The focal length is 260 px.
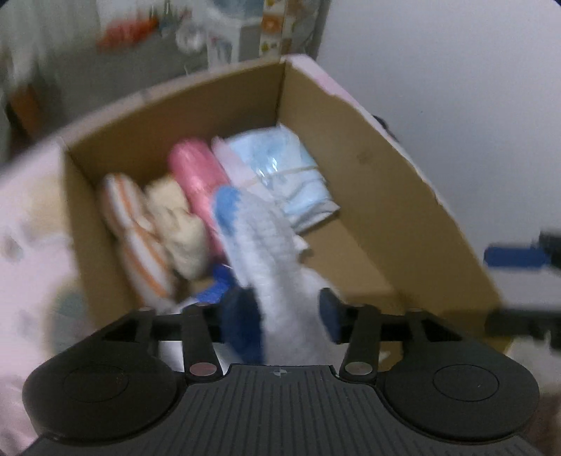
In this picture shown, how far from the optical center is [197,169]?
0.713ft

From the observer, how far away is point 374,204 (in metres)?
0.199

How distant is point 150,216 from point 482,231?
892 mm

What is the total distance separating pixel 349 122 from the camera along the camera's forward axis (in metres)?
0.182

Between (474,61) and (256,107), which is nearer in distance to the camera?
(256,107)

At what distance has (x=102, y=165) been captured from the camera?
0.606 feet

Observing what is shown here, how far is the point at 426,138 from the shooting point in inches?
27.48

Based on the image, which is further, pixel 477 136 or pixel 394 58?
pixel 394 58

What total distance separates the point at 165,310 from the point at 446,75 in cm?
80.3

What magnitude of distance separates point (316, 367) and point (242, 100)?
9.31 inches

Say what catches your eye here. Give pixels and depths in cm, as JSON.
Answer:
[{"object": "open cardboard box", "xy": [379, 196], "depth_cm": 19.1}, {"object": "pink roll", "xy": [196, 175], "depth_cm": 21.4}, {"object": "beige plush", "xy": [179, 228], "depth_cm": 17.4}, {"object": "pale blue packet", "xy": [284, 175], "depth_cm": 22.8}, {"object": "orange-striped cloth", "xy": [140, 239], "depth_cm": 17.2}]

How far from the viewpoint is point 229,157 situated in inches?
8.78

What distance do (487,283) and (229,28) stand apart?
3.497 ft

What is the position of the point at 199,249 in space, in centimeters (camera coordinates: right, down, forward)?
(-5.5, 1.3, 17.2)

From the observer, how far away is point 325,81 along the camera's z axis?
38.2 centimetres

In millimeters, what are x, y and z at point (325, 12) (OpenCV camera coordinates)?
(161, -775, 681)

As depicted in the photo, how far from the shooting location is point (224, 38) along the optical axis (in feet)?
2.704
